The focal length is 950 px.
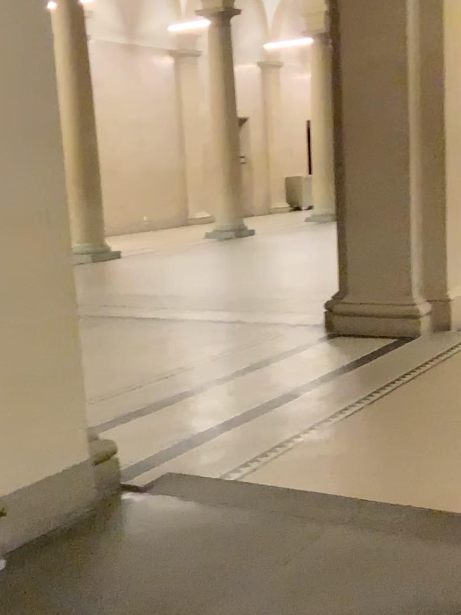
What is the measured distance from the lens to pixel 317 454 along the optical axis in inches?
164

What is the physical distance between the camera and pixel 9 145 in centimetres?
321

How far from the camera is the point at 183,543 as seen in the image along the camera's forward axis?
10.8 feet

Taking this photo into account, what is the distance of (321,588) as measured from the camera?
2.88 meters

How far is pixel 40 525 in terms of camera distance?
3.37 meters

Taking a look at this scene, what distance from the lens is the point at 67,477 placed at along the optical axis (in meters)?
3.51

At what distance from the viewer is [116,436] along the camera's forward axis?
4.42 m

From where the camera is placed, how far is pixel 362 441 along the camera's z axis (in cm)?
430
